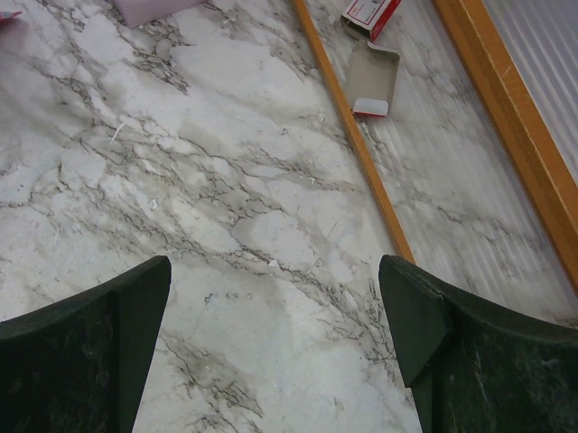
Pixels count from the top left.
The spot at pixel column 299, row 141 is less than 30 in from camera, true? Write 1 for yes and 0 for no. 1
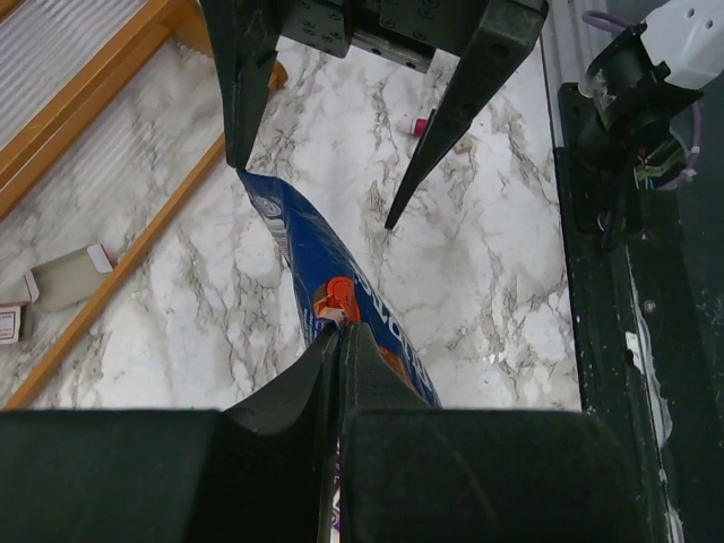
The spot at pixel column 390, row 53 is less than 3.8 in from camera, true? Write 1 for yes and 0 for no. 0
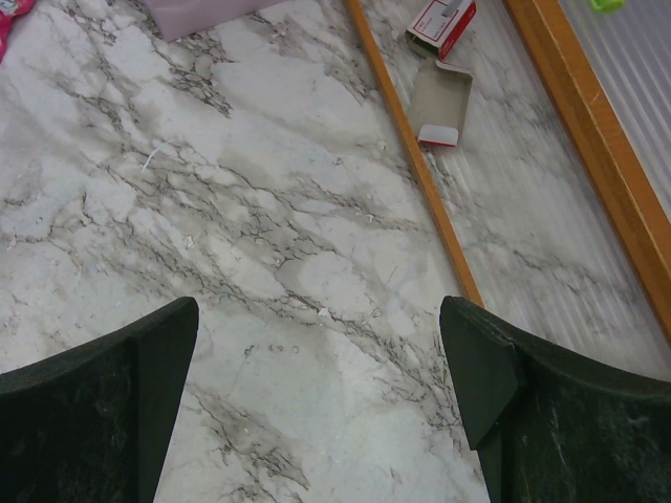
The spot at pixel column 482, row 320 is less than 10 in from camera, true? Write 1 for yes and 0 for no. 1
